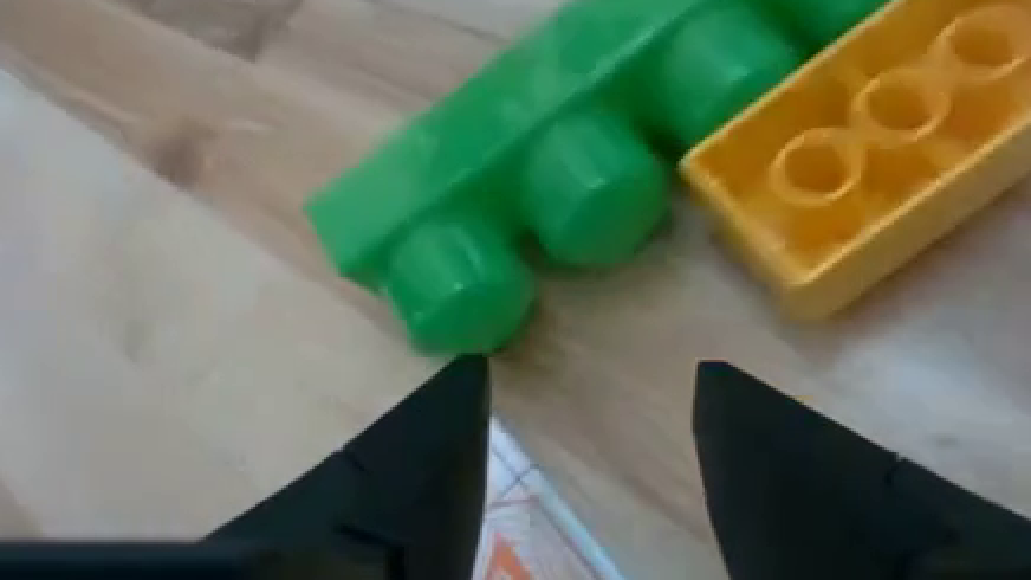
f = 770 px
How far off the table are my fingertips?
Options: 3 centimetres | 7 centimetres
3 centimetres
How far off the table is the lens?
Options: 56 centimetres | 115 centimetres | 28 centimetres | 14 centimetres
14 centimetres
